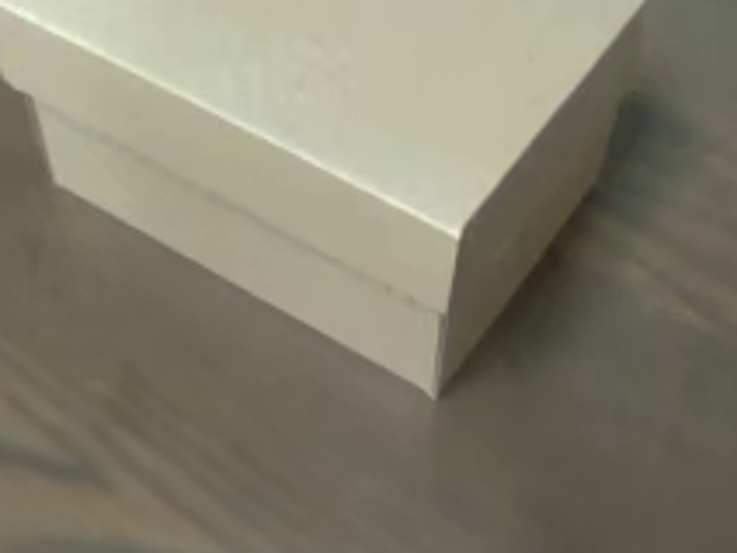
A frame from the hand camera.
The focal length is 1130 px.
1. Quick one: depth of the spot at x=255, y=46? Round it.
38 cm.
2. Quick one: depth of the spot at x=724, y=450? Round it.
41 cm.
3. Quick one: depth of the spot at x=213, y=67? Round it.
38 cm.
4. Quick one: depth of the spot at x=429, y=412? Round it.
42 cm.
